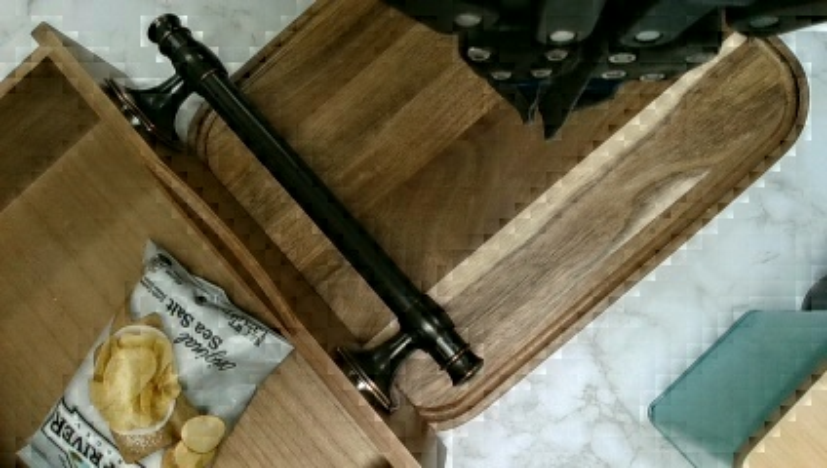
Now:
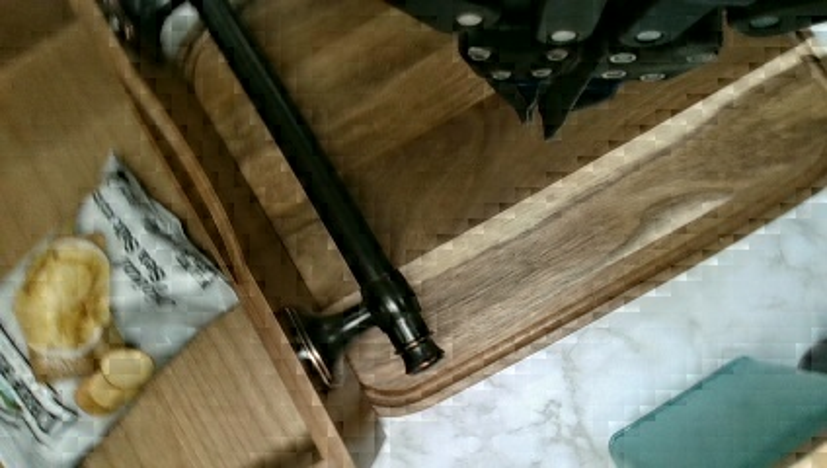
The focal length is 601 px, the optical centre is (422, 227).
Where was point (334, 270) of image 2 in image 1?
[367, 306]
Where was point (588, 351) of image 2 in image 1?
[611, 334]
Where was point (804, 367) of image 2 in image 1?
[806, 308]
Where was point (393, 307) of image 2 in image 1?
[429, 328]
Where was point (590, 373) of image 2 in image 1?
[617, 353]
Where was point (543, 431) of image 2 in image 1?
[586, 415]
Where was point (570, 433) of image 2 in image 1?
[611, 411]
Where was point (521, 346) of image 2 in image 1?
[550, 341]
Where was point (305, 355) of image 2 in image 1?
[362, 387]
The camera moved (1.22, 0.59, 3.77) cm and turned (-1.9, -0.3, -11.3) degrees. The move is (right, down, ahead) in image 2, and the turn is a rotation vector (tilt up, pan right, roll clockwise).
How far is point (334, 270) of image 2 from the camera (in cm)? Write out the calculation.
In image 1: (367, 306)
Lens distortion: small
Without the rotation = (367, 306) rotated by (1.9, 0.3, 11.3) degrees = (358, 274)
Parallax in x = 358 - 334 = 24 px
Pixels from centre = 358 - 422 = -64 px
Depth = (focal length * move right - pixels from centre * move ahead) / parallax = (601 * 1.22 - (-64) * 3.77) / 24 = (733.22 - (-241.28)) / 24 = 974.5 / 24 = 40.6 cm
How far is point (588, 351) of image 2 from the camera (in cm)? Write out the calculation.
In image 1: (611, 334)
Lens distortion: small
Without the rotation = (611, 334) rotated by (1.9, 0.3, 11.3) degrees = (591, 349)
Parallax in x = 591 - 588 = 3 px, too small to triangulate
Depth ~ 39.7 cm
